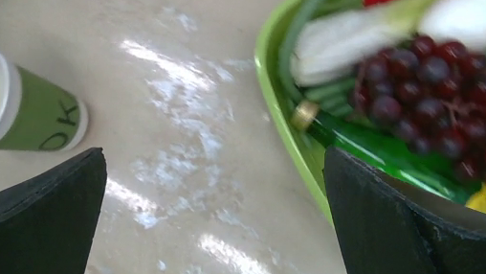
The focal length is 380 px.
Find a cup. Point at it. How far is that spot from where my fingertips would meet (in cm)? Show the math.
Where the fingertips would meet: pixel (213, 155), depth ≈ 14.9 cm
Cup: pixel (4, 106), depth ≈ 28.7 cm
Forward = object depth − fingertip depth = 28.7 − 14.9 = 13.8 cm
Right of the fingertips ≈ -16.2 cm
Down from the fingertips ≈ -2.1 cm
Total distance = √(forward² + right² + down²) = √(13.8² + (-16.2)² + (-2.1)²) = 21.4 cm
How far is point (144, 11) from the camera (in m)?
0.416
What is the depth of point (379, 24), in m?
0.317
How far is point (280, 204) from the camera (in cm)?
36.9
